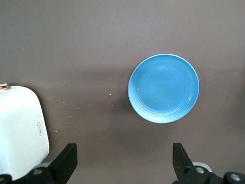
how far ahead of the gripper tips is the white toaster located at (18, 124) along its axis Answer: That'd be 18.9 centimeters.
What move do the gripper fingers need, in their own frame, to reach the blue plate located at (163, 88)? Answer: That's 9.1 centimeters to the right, 2.4 centimeters up and 30.8 centimeters forward.
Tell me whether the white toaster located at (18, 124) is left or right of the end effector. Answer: That's left.
